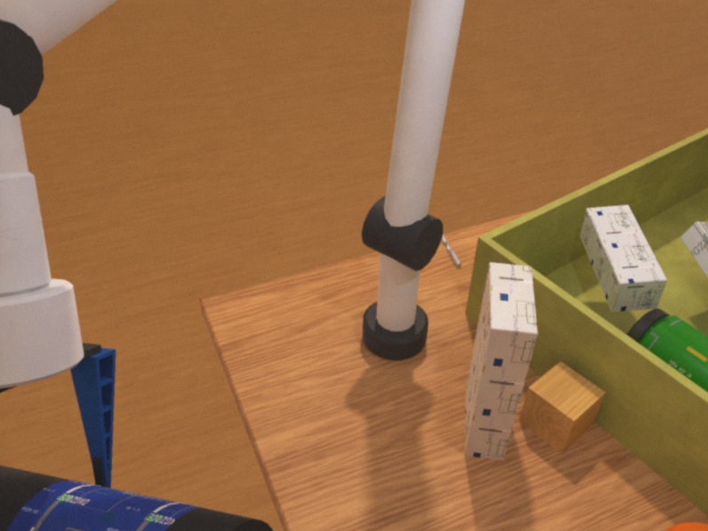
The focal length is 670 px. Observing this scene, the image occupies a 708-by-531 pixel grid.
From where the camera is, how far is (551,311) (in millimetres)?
700

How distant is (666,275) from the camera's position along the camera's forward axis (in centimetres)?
89.1

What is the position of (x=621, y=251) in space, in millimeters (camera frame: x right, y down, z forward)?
(296, -16, 738)

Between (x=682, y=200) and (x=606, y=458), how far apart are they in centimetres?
52.1

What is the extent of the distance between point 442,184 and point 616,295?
6.513 ft

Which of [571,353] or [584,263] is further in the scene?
[584,263]

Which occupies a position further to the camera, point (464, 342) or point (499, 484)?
point (464, 342)

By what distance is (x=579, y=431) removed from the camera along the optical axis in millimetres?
678

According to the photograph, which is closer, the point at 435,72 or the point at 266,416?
the point at 435,72

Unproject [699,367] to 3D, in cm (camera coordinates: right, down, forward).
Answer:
(34.9, 10.3, 67.4)

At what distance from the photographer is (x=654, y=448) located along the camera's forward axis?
25.63 inches

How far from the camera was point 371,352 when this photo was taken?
780 mm

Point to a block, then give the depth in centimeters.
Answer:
[561, 406], 65.5 centimeters

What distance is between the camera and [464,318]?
82.6 centimetres

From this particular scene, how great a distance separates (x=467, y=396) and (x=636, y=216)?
0.432 metres

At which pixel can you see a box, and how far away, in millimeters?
(622,259), 729 millimeters

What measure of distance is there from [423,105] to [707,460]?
41.0 centimetres

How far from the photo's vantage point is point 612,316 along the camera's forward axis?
828 mm

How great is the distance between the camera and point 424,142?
61.5cm
